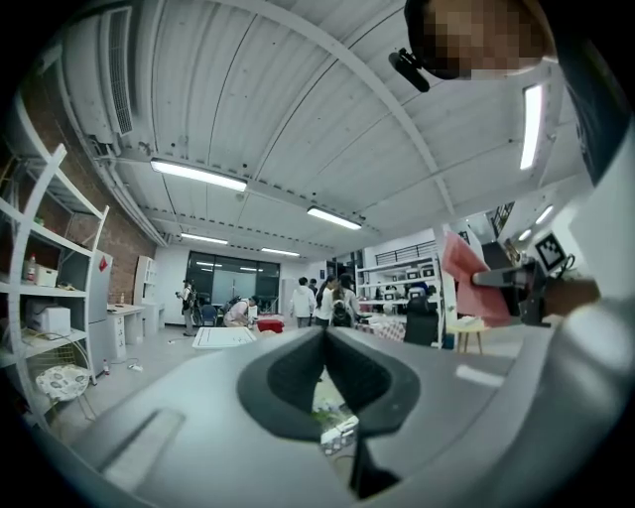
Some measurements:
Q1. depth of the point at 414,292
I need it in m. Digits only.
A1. 2.794

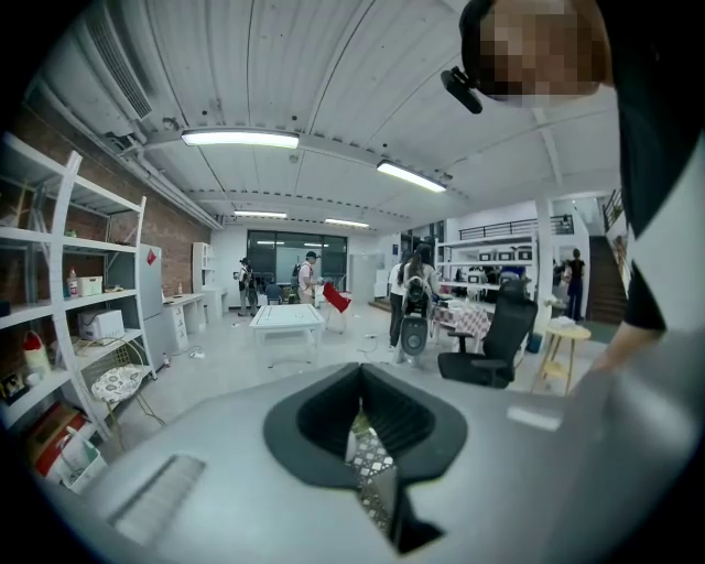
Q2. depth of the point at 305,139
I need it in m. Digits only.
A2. 1.572

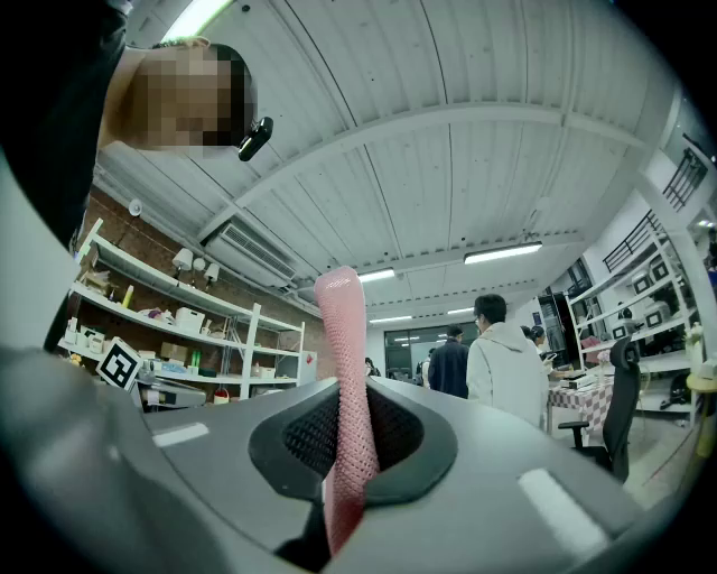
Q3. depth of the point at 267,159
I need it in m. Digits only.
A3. 1.224

